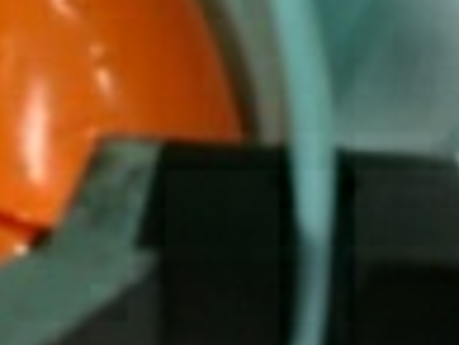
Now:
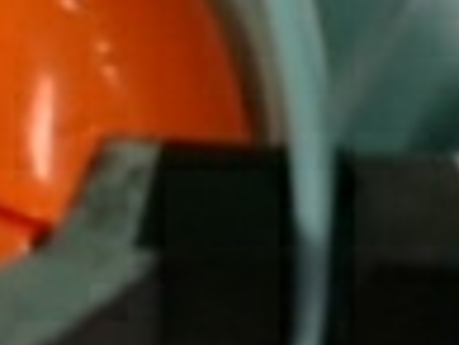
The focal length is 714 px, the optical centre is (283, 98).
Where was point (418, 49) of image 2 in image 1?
out of view
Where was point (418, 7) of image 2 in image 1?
out of view
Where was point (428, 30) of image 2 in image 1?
out of view
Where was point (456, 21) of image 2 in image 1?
out of view
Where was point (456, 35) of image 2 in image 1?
out of view
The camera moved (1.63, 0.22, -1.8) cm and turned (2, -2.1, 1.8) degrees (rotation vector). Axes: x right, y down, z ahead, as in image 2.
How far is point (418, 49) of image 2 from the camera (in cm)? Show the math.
Match in image 1: out of view, so can't triangulate
Depth ≈ 9.8 cm
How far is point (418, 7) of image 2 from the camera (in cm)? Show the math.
Match in image 1: out of view, so can't triangulate
Depth ≈ 9.8 cm
